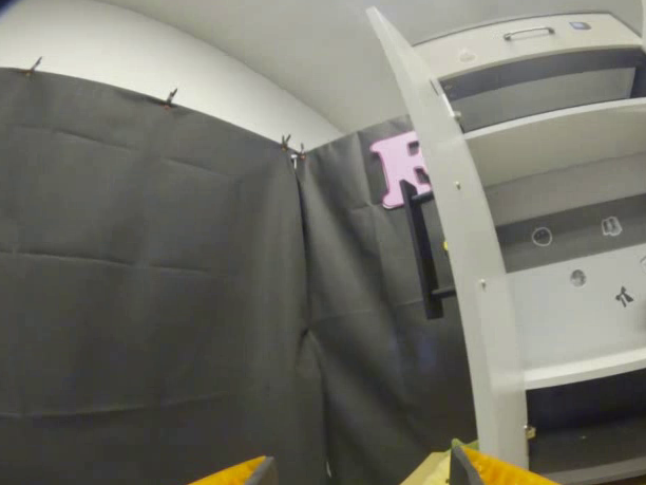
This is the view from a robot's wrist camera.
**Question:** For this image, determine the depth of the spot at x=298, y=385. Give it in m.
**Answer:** Maybe 0.587 m.

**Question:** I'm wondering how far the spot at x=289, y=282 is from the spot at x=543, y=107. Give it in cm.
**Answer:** Approximately 54.4 cm.

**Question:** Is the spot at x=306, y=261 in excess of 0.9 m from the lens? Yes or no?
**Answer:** no

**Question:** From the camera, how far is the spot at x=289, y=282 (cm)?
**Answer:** Estimated at 65.5 cm.

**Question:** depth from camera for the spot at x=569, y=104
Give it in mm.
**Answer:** 228 mm or so.

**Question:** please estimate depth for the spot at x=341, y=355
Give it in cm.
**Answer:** Maybe 56.9 cm.

